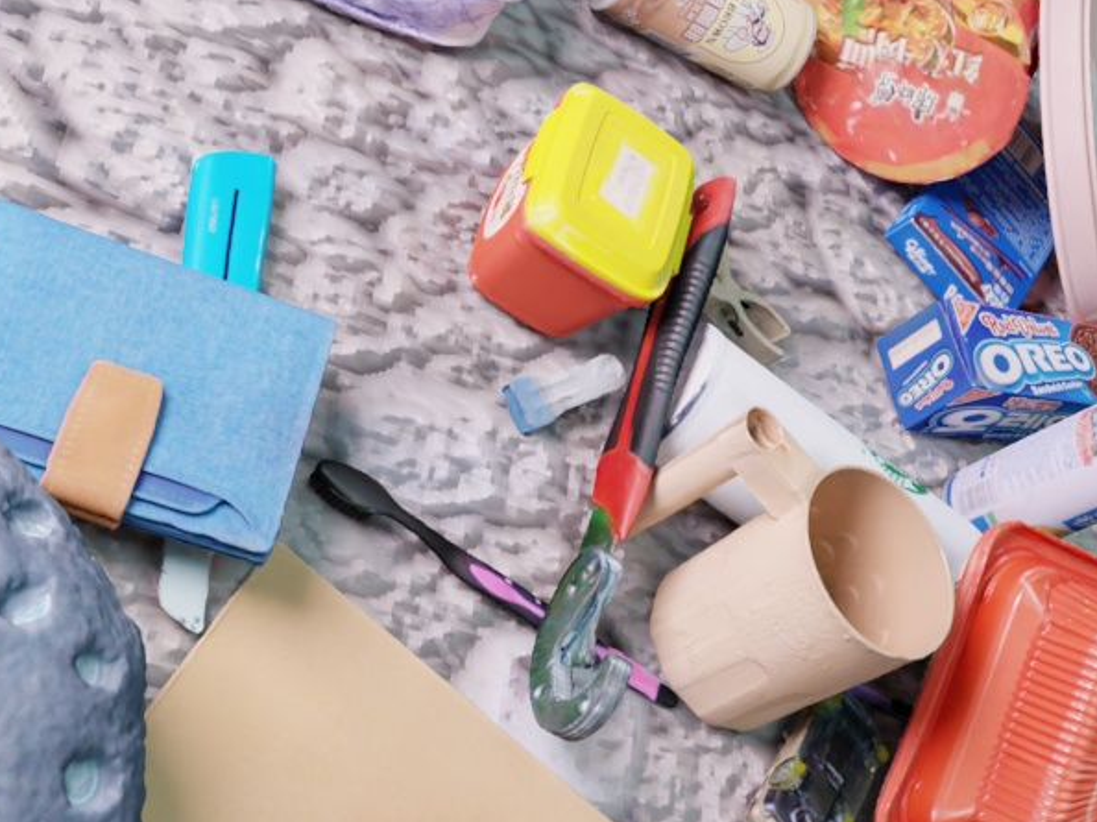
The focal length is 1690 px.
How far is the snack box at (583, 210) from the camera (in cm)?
74.9
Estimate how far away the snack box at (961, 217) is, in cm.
100.2
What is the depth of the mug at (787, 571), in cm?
71.0
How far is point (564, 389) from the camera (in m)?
0.731
